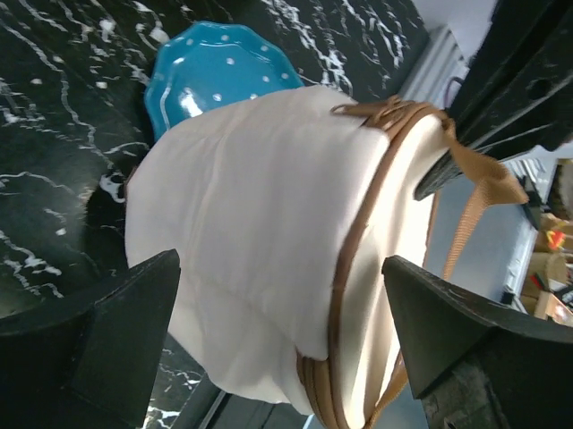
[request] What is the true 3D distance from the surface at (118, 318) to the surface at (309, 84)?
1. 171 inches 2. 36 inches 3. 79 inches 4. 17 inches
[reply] 4
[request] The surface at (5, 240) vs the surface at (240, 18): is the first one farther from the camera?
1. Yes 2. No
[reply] 2
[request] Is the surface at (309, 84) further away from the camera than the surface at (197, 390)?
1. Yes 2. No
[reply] 1
